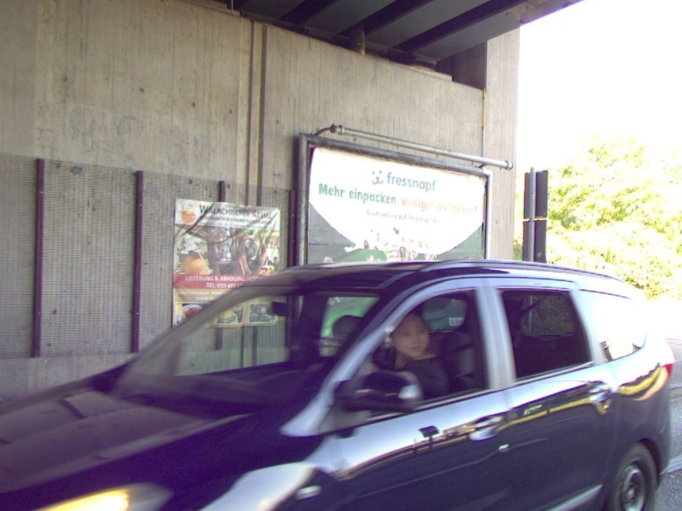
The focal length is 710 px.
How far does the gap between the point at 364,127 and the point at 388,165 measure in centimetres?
64

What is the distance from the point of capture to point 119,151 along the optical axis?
807 cm

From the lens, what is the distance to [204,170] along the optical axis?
873 cm

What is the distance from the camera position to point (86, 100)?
7.90m

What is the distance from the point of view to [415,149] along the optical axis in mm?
10919

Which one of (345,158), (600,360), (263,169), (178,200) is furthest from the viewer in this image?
(345,158)

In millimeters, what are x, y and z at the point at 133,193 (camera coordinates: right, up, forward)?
(-2342, 680, 8164)

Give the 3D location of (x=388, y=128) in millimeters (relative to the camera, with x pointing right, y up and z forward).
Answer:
(718, 1812, 10569)

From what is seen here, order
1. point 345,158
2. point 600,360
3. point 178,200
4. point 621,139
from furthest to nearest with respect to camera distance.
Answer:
point 621,139
point 345,158
point 178,200
point 600,360

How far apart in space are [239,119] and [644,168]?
2116 inches

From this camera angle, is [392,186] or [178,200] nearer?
[178,200]

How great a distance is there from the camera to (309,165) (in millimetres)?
9472

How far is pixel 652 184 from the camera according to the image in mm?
54939

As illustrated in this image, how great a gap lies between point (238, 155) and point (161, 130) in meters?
1.04

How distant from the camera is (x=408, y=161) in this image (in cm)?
1066

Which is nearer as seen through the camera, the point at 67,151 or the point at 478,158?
the point at 67,151

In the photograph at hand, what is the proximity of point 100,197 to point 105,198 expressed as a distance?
5 cm

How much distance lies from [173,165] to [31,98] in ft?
5.43

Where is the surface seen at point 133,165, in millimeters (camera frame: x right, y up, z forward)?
(-2341, 986, 8176)

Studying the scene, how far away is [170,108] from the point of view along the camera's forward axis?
8.48m

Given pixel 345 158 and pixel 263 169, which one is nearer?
pixel 263 169

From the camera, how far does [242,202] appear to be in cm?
907

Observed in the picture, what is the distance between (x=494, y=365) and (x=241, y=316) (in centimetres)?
179
